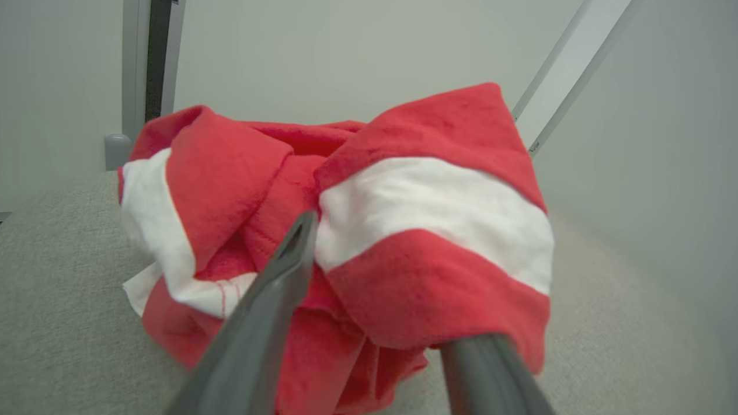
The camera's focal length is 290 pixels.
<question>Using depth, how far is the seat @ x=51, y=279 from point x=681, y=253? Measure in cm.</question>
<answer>115.8 cm</answer>
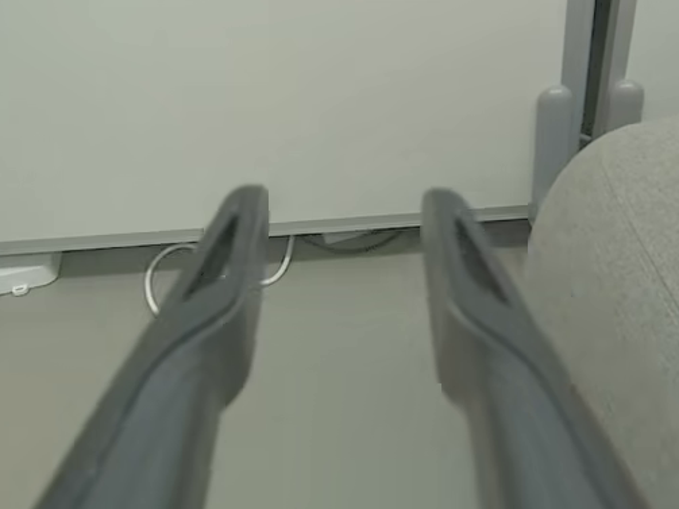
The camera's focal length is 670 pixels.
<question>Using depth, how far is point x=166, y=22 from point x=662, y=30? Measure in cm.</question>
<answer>54.1 cm</answer>
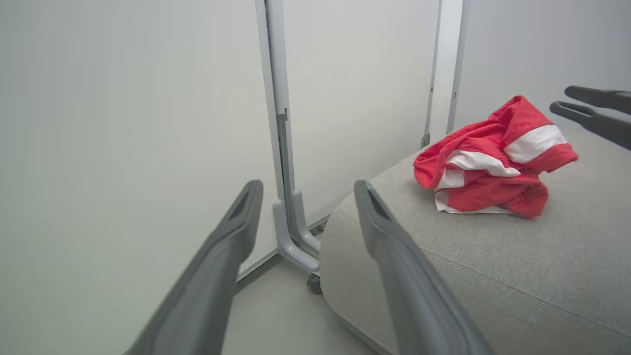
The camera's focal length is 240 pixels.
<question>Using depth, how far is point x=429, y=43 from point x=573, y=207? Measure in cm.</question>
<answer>117.0 cm</answer>
